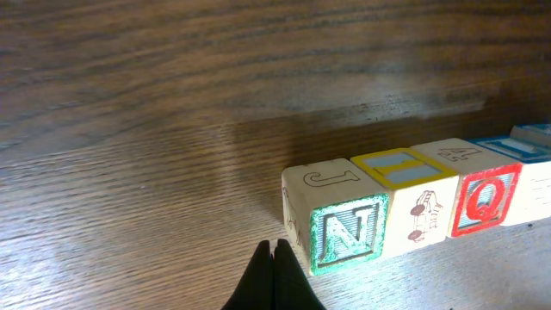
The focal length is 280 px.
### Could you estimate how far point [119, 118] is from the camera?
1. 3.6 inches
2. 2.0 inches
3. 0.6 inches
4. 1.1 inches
1.

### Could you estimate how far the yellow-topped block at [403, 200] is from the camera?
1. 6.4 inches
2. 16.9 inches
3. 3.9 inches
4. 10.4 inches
3.

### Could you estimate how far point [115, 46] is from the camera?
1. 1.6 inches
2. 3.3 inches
2.

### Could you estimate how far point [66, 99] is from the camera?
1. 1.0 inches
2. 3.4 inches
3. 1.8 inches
2.

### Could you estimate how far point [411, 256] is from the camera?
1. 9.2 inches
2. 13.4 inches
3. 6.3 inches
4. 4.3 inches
3.

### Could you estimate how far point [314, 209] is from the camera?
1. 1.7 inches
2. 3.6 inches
2.

